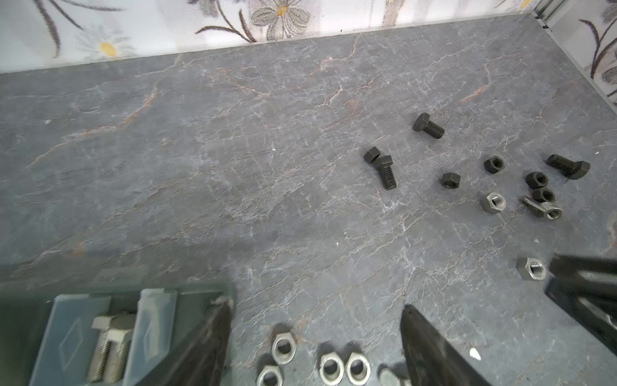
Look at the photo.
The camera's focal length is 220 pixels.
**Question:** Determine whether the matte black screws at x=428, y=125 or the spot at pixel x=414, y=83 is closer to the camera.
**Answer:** The matte black screws at x=428, y=125.

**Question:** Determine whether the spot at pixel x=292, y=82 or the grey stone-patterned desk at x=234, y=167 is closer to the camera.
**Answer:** The grey stone-patterned desk at x=234, y=167.

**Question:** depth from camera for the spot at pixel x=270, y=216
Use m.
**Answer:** 0.266 m.

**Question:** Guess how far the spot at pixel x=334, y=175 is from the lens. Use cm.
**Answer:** 29.2 cm.

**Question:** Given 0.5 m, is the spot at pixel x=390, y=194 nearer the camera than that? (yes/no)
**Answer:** Yes.

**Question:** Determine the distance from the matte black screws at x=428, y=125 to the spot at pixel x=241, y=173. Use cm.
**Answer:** 27.1 cm.

